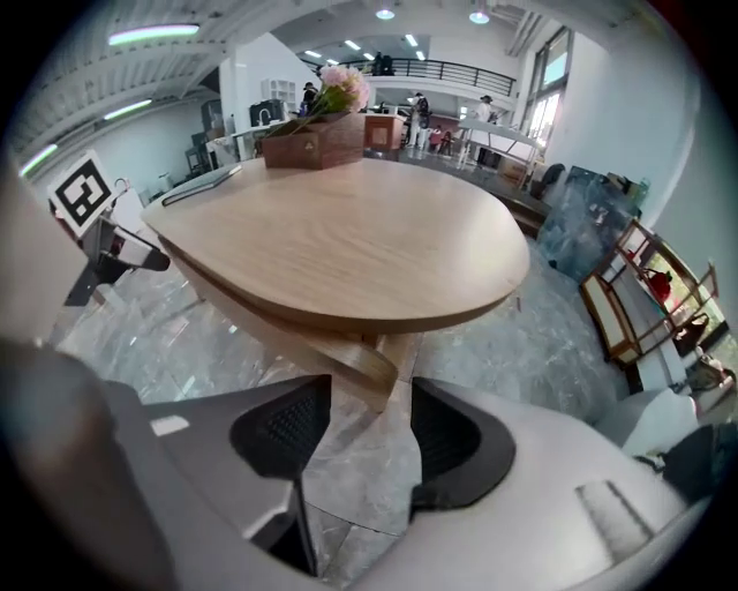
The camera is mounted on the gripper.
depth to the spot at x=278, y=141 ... 27.1 centimeters.
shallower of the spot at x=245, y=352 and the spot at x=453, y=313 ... The spot at x=453, y=313.
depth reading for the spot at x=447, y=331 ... 58.0 centimeters.
